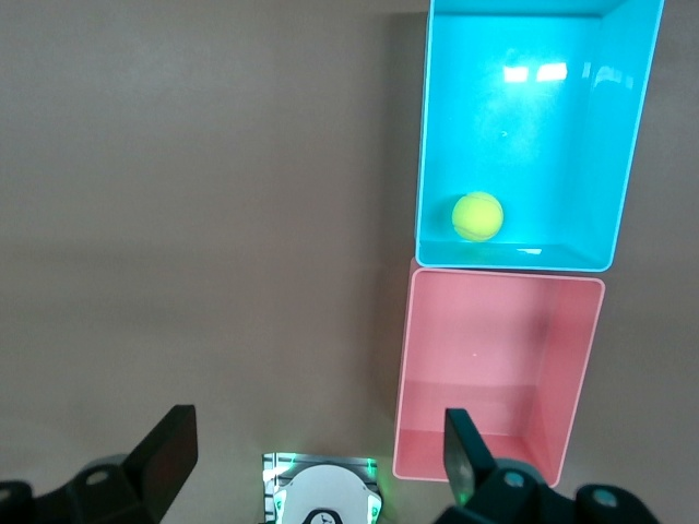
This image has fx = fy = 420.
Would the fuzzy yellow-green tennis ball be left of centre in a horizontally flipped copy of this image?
yes

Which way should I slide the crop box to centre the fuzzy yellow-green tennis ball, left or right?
right

